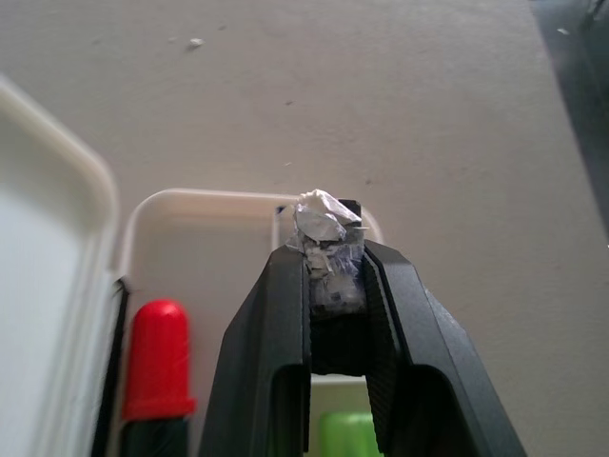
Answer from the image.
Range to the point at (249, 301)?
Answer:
72 millimetres.
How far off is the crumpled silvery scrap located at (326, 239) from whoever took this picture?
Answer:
86 millimetres.
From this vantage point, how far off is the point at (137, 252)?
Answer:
130 millimetres.
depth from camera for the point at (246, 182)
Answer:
152 millimetres.
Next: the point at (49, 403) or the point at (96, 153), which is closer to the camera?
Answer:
The point at (49, 403).
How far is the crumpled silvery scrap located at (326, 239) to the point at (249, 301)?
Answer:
24 millimetres.
